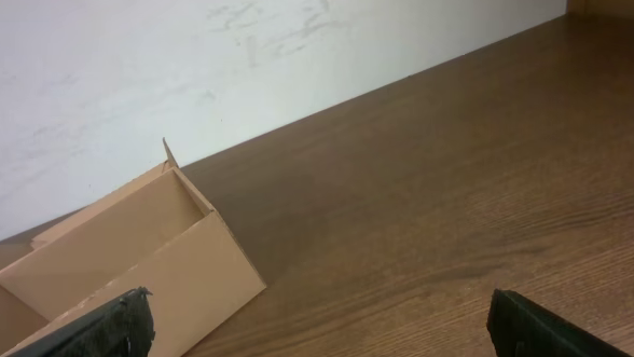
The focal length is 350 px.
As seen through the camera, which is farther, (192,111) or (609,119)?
(192,111)

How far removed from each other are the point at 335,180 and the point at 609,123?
0.990ft

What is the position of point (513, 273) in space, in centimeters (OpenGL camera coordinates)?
(15.1, -7.3, -26.4)

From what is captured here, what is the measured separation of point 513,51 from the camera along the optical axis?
0.566m

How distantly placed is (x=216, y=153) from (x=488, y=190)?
46.5 centimetres

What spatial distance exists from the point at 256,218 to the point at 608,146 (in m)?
0.384

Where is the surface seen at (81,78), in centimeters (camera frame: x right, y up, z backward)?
(-35.8, 15.3, -53.5)

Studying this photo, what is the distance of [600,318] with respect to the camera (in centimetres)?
21.9

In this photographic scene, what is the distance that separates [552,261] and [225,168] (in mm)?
461

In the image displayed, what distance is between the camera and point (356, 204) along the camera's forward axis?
39.2 cm

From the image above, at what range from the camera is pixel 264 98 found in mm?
602

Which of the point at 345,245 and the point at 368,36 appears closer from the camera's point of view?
the point at 345,245

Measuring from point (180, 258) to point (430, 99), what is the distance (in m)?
0.421

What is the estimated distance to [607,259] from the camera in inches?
9.72

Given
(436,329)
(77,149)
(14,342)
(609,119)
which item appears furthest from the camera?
(77,149)

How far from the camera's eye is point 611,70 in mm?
432

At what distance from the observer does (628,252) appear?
24.6cm

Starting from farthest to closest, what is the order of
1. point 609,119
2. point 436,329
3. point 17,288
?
point 609,119 > point 17,288 > point 436,329

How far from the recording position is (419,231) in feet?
1.078

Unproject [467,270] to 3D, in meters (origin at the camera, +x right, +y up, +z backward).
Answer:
(0.122, -0.074, -0.279)

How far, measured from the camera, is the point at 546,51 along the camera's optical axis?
0.529 meters

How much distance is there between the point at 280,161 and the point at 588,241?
0.384m

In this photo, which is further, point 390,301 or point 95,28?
point 95,28
